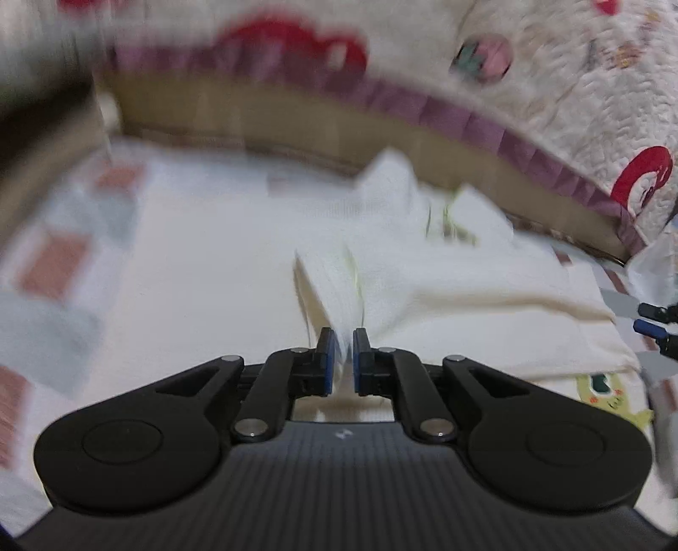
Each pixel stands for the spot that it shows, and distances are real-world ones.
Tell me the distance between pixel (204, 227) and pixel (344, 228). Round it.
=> 13cm
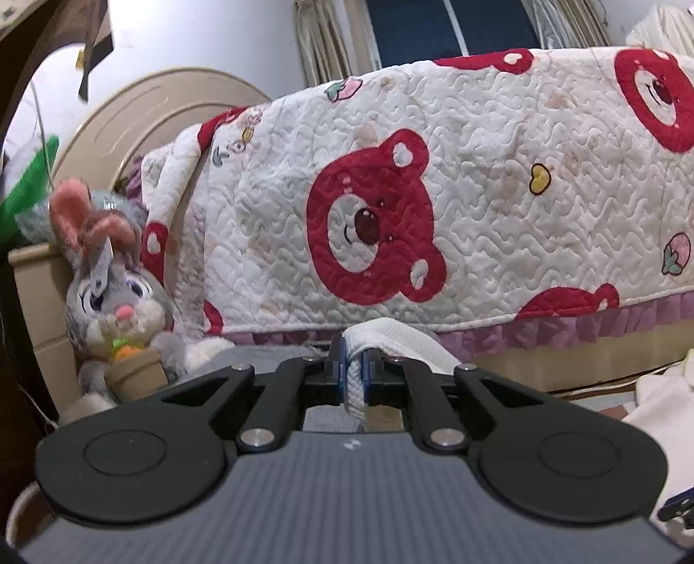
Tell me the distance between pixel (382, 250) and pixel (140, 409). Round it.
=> 41cm
